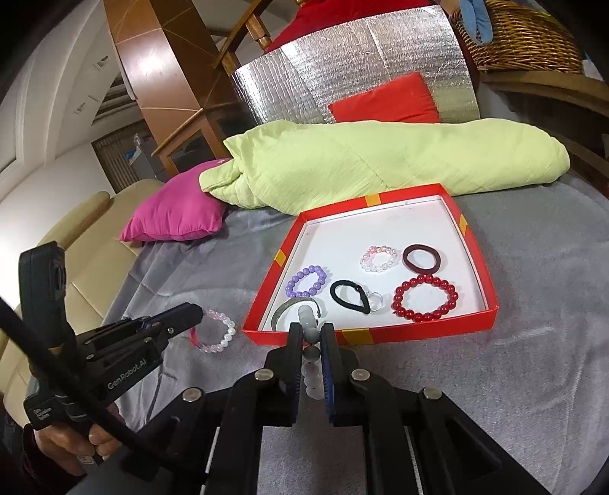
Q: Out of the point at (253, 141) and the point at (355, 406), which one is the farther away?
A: the point at (253, 141)
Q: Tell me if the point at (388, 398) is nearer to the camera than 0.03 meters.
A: no
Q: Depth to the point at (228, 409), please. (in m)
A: 0.056 meters
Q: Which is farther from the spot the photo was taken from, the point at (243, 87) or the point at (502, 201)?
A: the point at (243, 87)
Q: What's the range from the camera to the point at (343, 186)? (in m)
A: 0.430 meters
